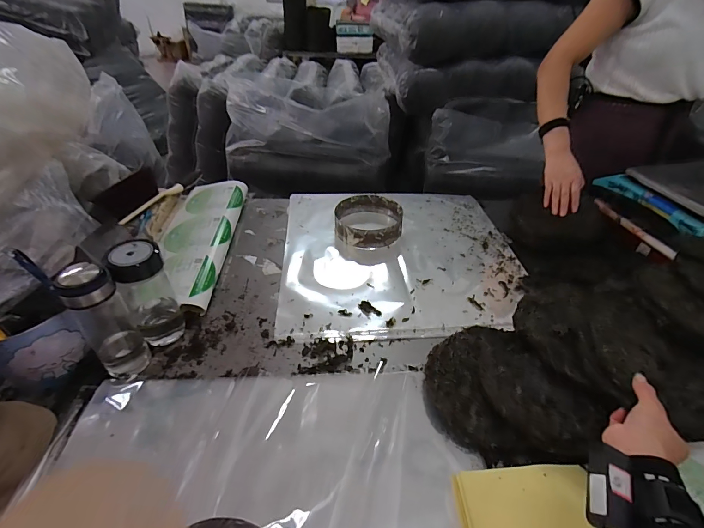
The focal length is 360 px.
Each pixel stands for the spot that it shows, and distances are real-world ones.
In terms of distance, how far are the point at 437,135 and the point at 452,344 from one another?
3.880ft

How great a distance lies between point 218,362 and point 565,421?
544 millimetres

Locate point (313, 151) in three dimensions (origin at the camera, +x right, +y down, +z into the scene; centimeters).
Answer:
(-16.4, -48.3, 156.8)

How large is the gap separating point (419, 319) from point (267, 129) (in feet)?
3.81

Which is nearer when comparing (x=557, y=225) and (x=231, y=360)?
(x=231, y=360)

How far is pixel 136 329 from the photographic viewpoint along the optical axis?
61.1 centimetres

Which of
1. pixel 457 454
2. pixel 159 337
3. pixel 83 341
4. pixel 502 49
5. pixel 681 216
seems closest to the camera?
pixel 457 454

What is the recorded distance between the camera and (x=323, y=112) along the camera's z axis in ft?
4.62

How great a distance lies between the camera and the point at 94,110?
3.083 ft

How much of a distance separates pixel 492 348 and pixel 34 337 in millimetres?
677

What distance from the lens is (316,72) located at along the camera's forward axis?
1.98 m

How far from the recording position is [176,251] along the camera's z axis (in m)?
0.83

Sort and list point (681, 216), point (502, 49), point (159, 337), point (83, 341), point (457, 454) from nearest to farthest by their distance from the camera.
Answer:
point (457, 454) < point (83, 341) < point (159, 337) < point (681, 216) < point (502, 49)

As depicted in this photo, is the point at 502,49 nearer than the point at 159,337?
No

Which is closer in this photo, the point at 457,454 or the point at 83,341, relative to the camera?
the point at 457,454

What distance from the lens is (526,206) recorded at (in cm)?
89.8

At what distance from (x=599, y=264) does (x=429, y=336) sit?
0.44 meters

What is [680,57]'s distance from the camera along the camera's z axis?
803 mm

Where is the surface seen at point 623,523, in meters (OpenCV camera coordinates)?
(0.240, 0.229, 0.310)

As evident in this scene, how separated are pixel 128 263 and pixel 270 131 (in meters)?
1.12

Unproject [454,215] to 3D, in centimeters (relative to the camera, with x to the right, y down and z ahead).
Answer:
(28.2, -13.2, 98.4)

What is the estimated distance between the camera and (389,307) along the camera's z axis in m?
0.72

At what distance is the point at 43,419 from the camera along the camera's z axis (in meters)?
0.52
